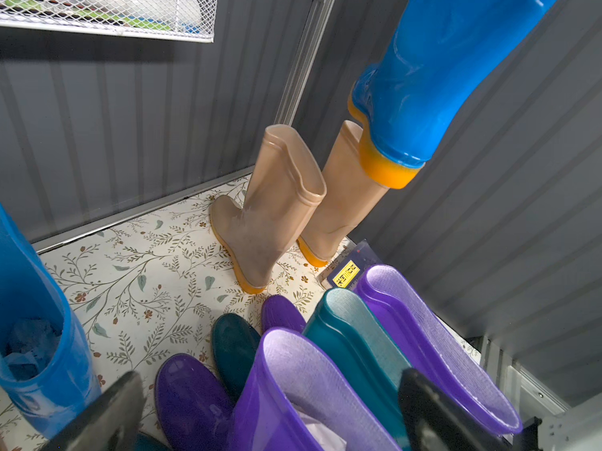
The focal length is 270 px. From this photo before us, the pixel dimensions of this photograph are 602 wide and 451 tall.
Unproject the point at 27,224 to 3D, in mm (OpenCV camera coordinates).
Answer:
(-465, -2, 403)

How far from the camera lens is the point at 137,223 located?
516 millimetres

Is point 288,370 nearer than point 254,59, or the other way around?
point 288,370

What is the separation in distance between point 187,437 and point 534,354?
2.428ft

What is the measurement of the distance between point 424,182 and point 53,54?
697 millimetres

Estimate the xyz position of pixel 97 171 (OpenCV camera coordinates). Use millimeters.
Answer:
(-371, -92, 450)

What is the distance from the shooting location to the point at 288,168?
14.79 inches

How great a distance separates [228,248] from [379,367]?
1.308ft

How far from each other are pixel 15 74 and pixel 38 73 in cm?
2.3

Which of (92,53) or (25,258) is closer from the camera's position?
(25,258)

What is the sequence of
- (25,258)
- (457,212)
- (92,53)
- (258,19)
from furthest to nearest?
(457,212), (258,19), (92,53), (25,258)

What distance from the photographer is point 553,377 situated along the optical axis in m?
0.658

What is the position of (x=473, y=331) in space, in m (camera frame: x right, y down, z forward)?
(0.419, 0.247, 0.719)

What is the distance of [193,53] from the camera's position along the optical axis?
0.465m

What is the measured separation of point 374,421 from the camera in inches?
7.36

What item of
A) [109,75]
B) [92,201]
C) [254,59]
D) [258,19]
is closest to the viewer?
[109,75]

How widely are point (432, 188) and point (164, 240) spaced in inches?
23.43

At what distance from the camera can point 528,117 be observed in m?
0.524

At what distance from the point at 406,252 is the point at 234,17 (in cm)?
63.4

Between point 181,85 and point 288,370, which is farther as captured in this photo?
point 181,85

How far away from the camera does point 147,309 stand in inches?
16.45

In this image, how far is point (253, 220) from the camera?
460 millimetres

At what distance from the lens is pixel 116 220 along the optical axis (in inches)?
19.86
